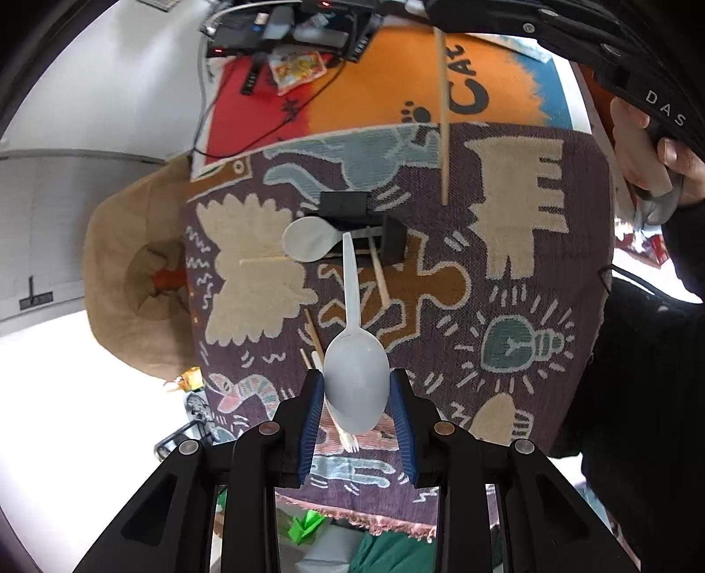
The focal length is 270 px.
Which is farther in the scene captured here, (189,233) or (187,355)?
(187,355)

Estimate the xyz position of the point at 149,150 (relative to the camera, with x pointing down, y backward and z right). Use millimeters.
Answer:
(-897, -1021, -1176)

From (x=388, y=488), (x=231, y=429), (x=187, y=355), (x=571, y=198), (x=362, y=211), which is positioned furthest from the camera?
(x=187, y=355)

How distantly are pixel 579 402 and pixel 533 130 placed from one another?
1.210ft

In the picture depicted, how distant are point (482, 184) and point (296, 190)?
24.1 cm

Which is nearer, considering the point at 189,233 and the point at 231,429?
the point at 189,233

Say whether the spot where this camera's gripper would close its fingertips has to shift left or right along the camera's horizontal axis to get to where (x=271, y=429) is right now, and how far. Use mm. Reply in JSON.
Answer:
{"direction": "left", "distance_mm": 26}

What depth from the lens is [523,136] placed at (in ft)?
0.748

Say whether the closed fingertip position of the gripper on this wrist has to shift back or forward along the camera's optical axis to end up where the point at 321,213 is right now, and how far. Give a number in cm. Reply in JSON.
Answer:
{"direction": "forward", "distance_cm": 8.1}

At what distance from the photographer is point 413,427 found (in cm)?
8.2

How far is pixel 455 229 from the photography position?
29.1 cm

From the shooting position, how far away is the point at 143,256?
47.1cm

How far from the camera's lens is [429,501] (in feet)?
1.244

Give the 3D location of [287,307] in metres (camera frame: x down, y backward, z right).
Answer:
(0.001, -0.384, -0.097)

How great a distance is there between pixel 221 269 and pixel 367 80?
373 millimetres

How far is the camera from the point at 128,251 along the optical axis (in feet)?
1.430

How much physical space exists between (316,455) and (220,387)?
227mm

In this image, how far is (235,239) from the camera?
0.390 m

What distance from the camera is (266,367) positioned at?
0.422 metres

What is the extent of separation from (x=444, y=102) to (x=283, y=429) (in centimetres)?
37.4

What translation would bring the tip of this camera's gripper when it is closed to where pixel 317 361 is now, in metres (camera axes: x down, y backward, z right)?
(0.043, -0.250, -0.054)

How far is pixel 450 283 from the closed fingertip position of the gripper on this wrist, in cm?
21.8

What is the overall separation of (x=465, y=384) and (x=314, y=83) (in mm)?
482

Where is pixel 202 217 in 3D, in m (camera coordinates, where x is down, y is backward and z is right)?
(-0.156, -0.407, -0.268)

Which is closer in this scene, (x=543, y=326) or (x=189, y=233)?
(x=543, y=326)

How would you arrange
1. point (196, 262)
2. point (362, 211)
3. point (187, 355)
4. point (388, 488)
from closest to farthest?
point (362, 211) < point (388, 488) < point (196, 262) < point (187, 355)

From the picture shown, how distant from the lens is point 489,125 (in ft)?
0.785
